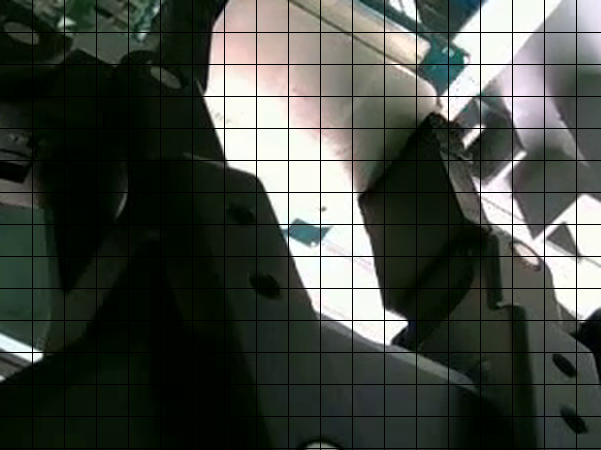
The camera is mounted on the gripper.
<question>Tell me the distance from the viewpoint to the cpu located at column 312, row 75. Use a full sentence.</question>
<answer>In camera coordinates, the cpu located at column 312, row 75 has a depth of 140 mm.</answer>
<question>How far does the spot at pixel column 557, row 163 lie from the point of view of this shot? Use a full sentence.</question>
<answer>The z-distance from the camera to the spot at pixel column 557, row 163 is 432 mm.</answer>
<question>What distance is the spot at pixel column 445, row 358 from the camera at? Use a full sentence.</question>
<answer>Looking through the camera, the spot at pixel column 445, row 358 is about 110 mm away.</answer>
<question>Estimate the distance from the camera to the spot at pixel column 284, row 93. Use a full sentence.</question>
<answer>In camera coordinates, the spot at pixel column 284, row 93 has a depth of 141 mm.</answer>
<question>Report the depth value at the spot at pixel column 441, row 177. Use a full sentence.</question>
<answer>From where the picture was taken, the spot at pixel column 441, row 177 is about 138 mm away.</answer>
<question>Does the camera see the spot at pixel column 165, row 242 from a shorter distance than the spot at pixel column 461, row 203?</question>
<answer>yes</answer>
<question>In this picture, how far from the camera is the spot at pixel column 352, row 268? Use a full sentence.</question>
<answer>The spot at pixel column 352, row 268 appears at a camera distance of 493 mm.</answer>
